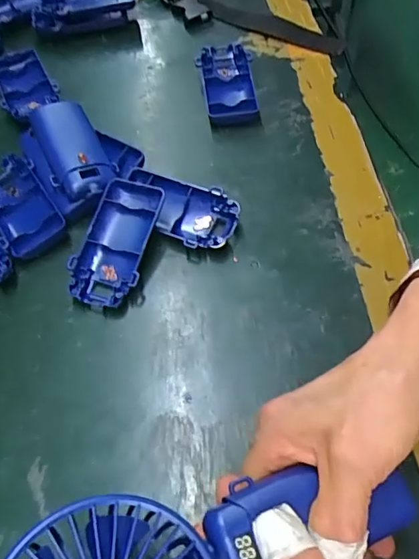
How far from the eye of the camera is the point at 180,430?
0.964ft

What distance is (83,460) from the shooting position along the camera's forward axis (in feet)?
0.937

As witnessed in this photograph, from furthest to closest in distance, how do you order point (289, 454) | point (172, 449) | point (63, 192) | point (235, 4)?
point (235, 4), point (63, 192), point (172, 449), point (289, 454)

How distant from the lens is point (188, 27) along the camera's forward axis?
508mm

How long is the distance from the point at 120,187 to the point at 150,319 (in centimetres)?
10.4

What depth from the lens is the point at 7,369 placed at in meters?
0.318

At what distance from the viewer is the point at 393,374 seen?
0.203m

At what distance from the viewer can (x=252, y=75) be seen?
1.459ft

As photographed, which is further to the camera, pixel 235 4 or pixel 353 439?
pixel 235 4

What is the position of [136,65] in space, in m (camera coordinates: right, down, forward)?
(-0.072, -0.212, 0.485)

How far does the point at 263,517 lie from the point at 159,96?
1.248 feet

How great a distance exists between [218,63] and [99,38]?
0.463ft

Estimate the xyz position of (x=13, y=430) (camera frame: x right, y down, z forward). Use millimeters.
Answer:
(-120, 93, 298)

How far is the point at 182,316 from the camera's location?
333mm

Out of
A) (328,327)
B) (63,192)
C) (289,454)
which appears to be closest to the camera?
(289,454)

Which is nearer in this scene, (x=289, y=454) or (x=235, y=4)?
(x=289, y=454)

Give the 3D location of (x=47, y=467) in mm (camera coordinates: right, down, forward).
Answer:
(-95, 111, 286)

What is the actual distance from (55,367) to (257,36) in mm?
380

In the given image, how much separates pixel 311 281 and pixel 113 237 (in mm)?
144

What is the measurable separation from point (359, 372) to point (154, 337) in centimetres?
15.5

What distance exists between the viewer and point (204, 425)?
295 millimetres

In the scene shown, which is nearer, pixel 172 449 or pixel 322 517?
pixel 322 517

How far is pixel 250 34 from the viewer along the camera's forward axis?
1.620ft
